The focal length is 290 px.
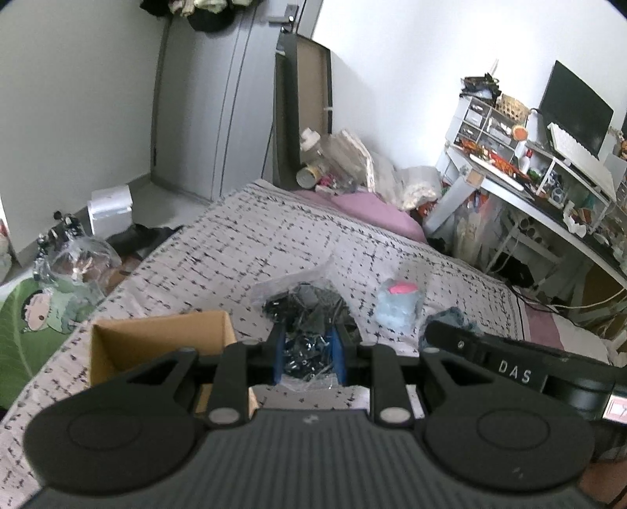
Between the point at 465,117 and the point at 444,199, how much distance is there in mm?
322

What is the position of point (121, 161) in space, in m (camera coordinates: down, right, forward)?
(-0.510, -0.957, 1.195)

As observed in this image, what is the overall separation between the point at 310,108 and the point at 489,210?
717mm

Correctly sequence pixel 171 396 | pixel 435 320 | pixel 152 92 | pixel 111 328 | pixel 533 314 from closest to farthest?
pixel 171 396
pixel 435 320
pixel 111 328
pixel 533 314
pixel 152 92

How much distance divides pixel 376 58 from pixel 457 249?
0.768 meters

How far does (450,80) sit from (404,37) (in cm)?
22.8

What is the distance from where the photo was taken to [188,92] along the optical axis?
114.6 centimetres

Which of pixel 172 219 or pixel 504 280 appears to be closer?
pixel 504 280

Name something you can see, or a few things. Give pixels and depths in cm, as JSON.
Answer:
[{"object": "purple pillow", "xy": [372, 212], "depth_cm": 75.1}, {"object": "white bin", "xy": [111, 209], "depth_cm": 101.0}, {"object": "grey door", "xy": [203, 117], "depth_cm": 120.1}, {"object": "cluttered white desk", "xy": [548, 183], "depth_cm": 67.5}, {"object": "soft toy", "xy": [399, 304], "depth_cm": 41.9}, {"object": "patterned bed cover", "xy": [274, 234], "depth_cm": 57.2}]

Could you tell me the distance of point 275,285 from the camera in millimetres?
476

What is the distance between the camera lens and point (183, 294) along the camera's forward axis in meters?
0.407

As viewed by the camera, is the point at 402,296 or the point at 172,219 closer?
the point at 402,296

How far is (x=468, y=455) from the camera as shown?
0.042 meters

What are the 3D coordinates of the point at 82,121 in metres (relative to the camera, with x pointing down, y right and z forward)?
(-0.599, -0.970, 0.851)

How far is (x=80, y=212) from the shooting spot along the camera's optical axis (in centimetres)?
101.7

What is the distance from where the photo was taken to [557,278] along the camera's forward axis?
34.04 inches

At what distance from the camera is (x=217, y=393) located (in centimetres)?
6.8

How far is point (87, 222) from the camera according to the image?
3.304 feet
